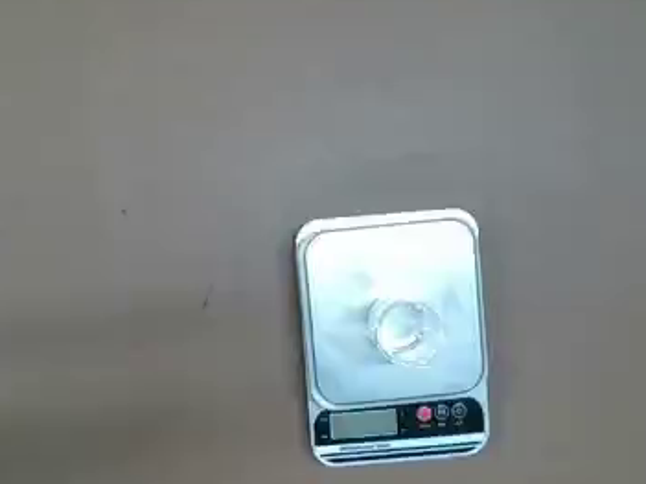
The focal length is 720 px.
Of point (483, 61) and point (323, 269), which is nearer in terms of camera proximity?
point (323, 269)

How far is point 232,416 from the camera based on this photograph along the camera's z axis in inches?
23.25

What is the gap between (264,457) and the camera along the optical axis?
59.4cm

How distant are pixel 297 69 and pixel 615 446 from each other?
0.418 m

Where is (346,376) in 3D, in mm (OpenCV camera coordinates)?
(19, 109, 575)

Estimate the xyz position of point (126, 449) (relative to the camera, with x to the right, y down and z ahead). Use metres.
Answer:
(-0.167, 0.176, 0.581)

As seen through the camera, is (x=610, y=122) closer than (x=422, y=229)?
No

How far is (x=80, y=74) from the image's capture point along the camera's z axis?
0.573 m

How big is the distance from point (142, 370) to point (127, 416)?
42 mm

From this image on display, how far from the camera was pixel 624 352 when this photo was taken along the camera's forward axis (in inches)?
24.58

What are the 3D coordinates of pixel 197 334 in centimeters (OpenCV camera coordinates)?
(-10.5, 7.7, 58.6)

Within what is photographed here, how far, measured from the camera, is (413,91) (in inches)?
23.69

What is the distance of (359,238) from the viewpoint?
0.570m

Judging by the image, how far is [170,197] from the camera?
582mm

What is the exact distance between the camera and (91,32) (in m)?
0.573

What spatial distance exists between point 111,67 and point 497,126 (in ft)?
1.050

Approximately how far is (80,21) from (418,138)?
11.51 inches

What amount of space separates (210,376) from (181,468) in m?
0.084

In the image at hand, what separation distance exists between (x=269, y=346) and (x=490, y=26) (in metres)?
0.319

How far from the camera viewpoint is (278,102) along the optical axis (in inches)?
23.24
